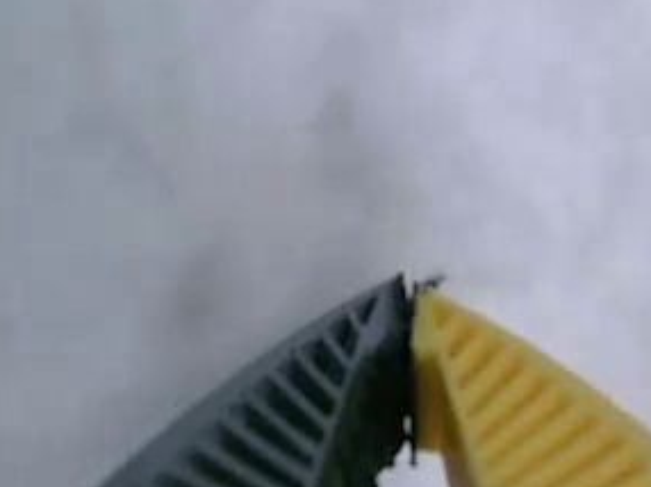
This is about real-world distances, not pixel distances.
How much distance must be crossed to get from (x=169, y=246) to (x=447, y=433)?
0.153ft

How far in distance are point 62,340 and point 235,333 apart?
2.3cm

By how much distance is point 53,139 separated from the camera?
0.14 m

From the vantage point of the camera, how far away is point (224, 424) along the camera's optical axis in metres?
0.10

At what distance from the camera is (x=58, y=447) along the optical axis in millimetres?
148

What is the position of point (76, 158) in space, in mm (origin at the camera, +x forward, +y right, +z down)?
(139, -32, -11)

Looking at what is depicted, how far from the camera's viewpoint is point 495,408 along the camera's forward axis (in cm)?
10.6

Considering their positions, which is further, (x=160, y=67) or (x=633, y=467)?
(x=160, y=67)

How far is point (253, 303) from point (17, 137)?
0.04 meters

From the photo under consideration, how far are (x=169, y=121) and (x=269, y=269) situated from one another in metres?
0.02

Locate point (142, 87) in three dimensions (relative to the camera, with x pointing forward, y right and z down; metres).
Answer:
(0.135, -0.024, -0.020)

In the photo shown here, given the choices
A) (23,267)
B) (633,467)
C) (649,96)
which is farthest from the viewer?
(23,267)

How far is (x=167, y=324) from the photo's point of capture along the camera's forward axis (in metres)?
0.14

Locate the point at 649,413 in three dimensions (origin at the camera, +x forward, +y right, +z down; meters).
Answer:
(0.131, 0.041, 0.021)

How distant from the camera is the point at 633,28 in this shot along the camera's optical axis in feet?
0.40

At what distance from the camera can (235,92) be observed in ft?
0.44

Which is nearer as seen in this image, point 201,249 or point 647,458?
point 647,458

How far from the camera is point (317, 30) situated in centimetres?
12.9

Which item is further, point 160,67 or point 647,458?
point 160,67

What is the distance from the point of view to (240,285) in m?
0.14

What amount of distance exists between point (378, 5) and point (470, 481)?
5.9 centimetres

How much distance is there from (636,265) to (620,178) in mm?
11

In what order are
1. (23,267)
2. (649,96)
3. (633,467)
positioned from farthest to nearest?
1. (23,267)
2. (649,96)
3. (633,467)
